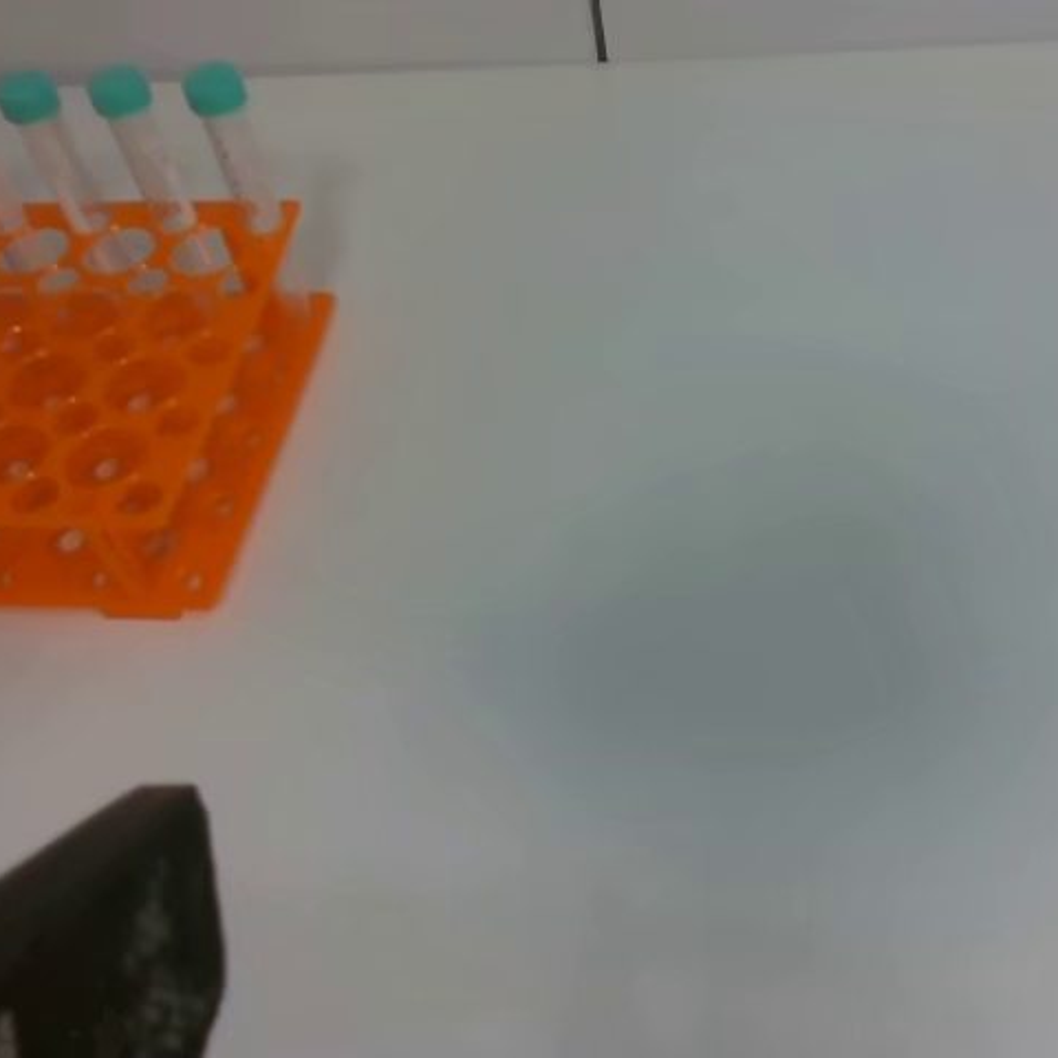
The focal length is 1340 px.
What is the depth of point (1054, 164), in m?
0.60
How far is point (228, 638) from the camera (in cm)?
45.4
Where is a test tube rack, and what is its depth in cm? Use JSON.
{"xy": [146, 386], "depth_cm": 47.4}
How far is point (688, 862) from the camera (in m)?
0.39
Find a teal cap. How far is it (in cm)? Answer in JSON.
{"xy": [214, 89], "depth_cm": 46.8}
